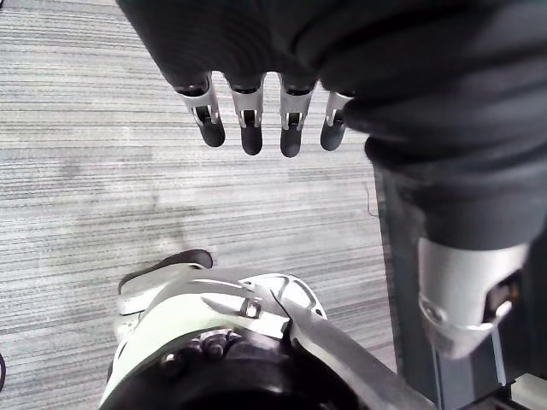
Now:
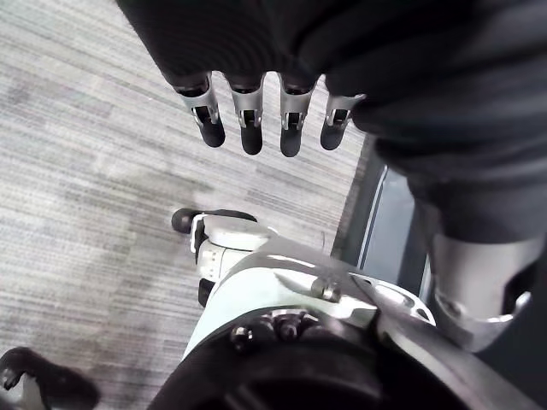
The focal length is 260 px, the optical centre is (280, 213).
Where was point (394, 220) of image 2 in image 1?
hidden
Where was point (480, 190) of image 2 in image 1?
on the gripper
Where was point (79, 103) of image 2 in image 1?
[123, 156]
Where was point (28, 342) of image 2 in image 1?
hidden
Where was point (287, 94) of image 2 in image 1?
on the gripper
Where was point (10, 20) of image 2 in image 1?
[28, 106]
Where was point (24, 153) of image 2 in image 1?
[99, 218]
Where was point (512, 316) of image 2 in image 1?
on the gripper
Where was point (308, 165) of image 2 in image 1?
hidden
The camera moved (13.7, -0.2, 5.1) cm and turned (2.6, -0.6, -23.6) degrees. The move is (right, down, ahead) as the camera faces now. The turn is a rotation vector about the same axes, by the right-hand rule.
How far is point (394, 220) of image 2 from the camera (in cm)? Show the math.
Same point in image 1: hidden, so can't triangulate
Estimated depth ≈ 59.4 cm
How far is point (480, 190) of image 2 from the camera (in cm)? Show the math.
Same point in image 1: it moves with the camera, so can't triangulate
Estimated depth ≈ 6.3 cm
